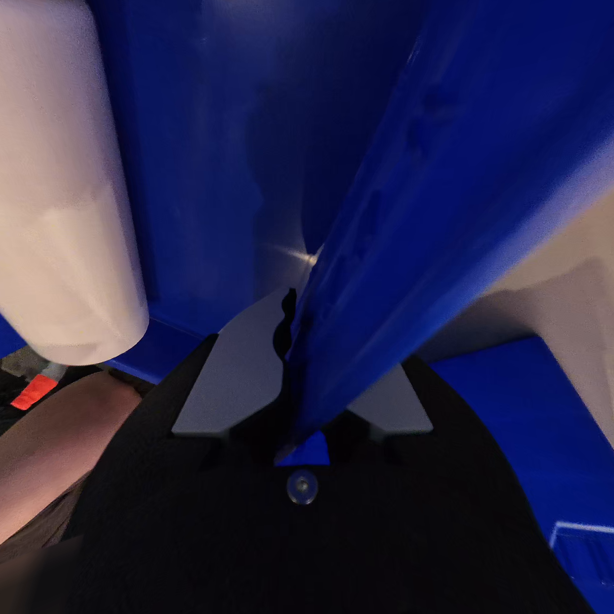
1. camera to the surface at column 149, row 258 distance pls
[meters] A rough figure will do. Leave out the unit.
0.18
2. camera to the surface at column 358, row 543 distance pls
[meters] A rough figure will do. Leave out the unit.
0.04
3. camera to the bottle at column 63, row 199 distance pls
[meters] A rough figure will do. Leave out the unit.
0.11
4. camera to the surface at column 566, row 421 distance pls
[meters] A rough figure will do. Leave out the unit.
0.11
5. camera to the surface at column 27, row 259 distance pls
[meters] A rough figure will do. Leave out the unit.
0.12
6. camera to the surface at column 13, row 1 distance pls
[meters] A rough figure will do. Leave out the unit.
0.07
